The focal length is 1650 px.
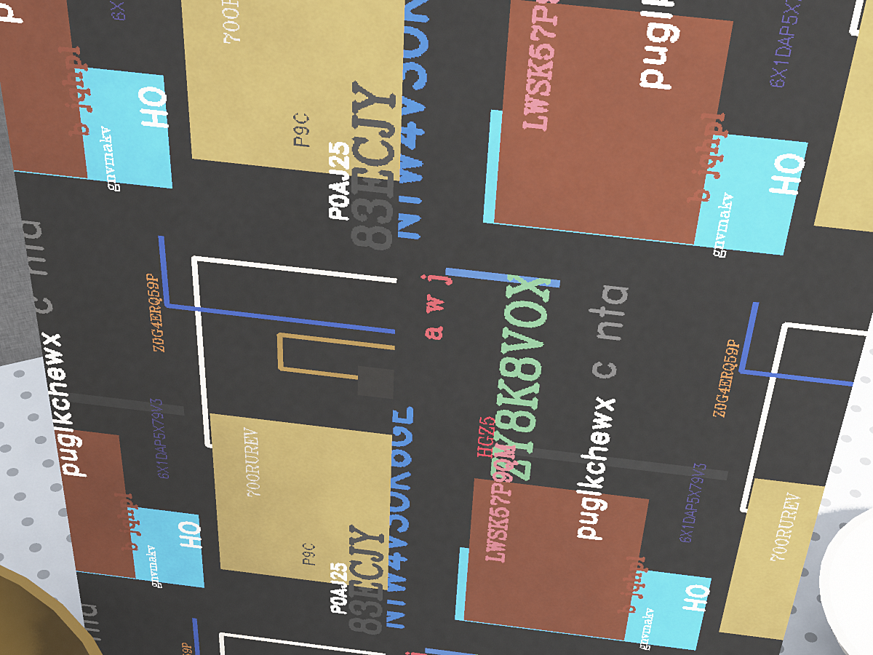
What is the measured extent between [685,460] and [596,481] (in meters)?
0.023

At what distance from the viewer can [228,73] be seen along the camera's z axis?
340 mm

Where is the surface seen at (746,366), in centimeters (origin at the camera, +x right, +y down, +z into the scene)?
(7.0, 0.9, 37.2)

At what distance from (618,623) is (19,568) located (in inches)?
7.83

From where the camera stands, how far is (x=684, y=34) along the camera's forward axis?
32.0cm

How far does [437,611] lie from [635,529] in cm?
6.3

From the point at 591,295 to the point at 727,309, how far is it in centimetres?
3.0

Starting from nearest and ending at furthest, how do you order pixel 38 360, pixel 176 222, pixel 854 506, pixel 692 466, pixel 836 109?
pixel 836 109 → pixel 176 222 → pixel 692 466 → pixel 854 506 → pixel 38 360

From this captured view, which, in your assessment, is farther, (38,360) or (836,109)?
(38,360)

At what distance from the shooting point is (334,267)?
0.369 meters

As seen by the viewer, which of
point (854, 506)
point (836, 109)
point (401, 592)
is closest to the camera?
point (836, 109)

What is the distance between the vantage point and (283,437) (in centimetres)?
40.5

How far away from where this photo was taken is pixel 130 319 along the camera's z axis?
0.387m

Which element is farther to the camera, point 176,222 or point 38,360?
point 38,360

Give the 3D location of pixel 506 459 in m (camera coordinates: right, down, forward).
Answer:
(0.017, 0.032, 0.400)

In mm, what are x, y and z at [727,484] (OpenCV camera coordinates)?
(70, 38, 396)

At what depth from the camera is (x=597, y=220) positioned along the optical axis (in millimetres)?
351

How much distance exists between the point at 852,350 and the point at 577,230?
2.67 inches

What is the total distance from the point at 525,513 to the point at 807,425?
0.074m

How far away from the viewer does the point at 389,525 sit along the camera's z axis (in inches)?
16.57

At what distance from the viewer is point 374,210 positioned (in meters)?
0.357

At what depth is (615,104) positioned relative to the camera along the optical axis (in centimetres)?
33.2

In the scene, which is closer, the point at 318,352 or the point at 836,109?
the point at 836,109
